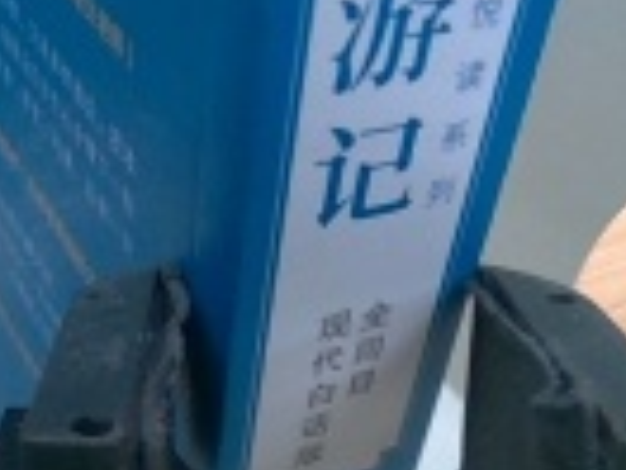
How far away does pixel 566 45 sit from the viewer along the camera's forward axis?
232 mm

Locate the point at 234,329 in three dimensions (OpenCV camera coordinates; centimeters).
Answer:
(-0.7, 0.8, 8.6)

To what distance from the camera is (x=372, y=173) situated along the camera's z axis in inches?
3.31

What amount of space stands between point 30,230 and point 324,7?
0.305ft

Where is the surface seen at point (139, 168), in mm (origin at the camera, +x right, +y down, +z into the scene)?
(-16, -6, 96)

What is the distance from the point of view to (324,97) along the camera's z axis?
0.08 m

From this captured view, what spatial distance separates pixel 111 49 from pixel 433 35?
0.106ft

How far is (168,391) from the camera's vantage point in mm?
90

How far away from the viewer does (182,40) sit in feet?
0.28

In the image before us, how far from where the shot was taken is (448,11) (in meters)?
0.08

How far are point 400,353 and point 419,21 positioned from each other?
0.03m

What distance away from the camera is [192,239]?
0.295 ft

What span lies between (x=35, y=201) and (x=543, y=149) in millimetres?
137

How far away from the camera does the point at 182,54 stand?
8.4 cm

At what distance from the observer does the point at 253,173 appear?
0.264 feet

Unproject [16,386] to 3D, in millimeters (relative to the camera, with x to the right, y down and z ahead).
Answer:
(-53, 27, 179)
